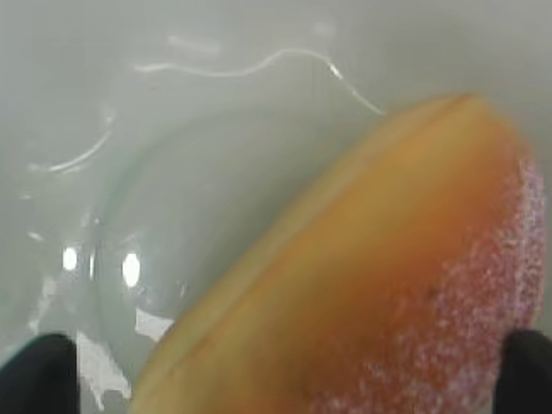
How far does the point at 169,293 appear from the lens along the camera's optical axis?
0.757ft

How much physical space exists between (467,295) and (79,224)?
11.0 centimetres

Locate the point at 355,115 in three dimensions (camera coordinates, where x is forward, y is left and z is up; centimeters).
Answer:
(23.6, -2.2, 2.6)

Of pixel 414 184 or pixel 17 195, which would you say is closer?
pixel 414 184

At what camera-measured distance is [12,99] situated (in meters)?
0.215

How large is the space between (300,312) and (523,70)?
8.6cm

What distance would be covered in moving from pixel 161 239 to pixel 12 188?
4.2 centimetres

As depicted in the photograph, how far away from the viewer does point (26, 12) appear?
0.205 m

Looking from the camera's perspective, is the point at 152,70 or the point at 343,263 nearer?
the point at 343,263

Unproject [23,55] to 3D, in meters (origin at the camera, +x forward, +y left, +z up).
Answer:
(0.211, 0.064, 0.038)

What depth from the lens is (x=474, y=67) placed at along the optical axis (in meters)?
0.217

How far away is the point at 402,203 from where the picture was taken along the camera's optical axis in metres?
0.182

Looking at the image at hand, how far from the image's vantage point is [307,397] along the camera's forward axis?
17.8 centimetres

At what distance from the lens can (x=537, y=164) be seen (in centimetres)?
21.2

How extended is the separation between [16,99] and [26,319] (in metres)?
0.058

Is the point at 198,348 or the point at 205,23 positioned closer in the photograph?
the point at 198,348

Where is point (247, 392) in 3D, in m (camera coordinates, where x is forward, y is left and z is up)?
(0.183, 0.006, -0.040)

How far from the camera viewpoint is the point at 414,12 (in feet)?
0.716

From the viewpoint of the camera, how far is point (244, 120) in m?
0.237

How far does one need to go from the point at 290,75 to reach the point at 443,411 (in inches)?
4.02

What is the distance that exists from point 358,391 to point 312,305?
2.0cm
